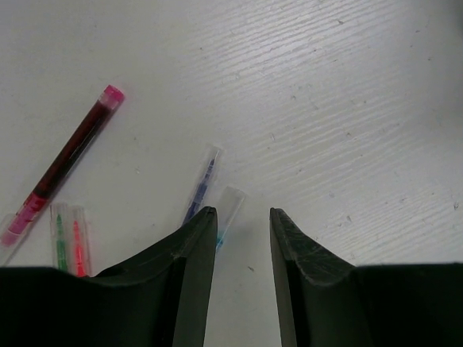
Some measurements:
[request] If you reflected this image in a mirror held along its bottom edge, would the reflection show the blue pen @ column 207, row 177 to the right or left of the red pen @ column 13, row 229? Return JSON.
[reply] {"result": "right"}
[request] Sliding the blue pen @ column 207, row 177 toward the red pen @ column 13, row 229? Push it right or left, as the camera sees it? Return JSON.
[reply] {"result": "left"}
